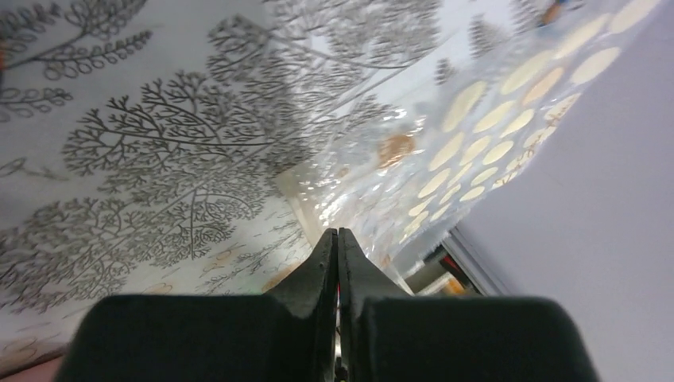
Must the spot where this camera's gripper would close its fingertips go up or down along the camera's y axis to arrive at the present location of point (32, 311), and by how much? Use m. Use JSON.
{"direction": "down", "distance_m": 0.018}

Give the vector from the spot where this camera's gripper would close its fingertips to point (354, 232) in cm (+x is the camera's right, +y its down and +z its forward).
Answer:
(1.0, 0.8, 9.0)

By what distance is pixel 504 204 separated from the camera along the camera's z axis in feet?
1.493

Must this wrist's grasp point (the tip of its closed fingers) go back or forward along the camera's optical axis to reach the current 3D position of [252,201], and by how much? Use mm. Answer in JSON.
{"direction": "back", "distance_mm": 20}

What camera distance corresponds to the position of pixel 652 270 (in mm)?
317

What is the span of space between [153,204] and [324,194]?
0.078 m

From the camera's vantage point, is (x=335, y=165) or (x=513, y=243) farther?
(x=513, y=243)

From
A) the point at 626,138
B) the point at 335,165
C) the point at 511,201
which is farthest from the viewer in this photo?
the point at 511,201

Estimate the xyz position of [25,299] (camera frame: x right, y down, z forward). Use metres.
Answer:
(-0.091, 0.030, 0.098)

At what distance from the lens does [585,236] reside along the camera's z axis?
1.194ft

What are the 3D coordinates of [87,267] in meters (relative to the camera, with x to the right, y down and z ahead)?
(-0.077, 0.022, 0.103)

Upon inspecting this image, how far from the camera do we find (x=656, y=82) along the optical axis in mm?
230

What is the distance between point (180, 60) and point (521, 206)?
0.445m

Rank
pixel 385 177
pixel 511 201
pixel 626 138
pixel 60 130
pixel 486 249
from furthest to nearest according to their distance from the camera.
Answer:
pixel 486 249 > pixel 511 201 > pixel 626 138 > pixel 385 177 > pixel 60 130

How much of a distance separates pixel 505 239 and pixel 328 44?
0.484 m

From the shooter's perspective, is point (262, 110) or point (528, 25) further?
point (528, 25)

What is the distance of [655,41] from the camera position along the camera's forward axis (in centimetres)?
21.8

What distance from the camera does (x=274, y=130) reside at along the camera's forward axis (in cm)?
10.3

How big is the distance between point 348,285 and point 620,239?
36.2cm

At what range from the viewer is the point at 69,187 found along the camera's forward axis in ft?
0.250

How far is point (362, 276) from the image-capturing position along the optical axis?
9.0cm

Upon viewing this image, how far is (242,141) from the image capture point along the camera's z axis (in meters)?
0.099

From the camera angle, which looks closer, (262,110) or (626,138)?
(262,110)

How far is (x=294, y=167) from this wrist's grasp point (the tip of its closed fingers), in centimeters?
3.9

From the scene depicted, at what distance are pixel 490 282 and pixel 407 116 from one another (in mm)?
506

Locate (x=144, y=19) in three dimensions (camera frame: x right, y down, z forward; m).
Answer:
(-0.034, -0.030, 0.058)

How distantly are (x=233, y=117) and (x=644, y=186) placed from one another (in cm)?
33.7
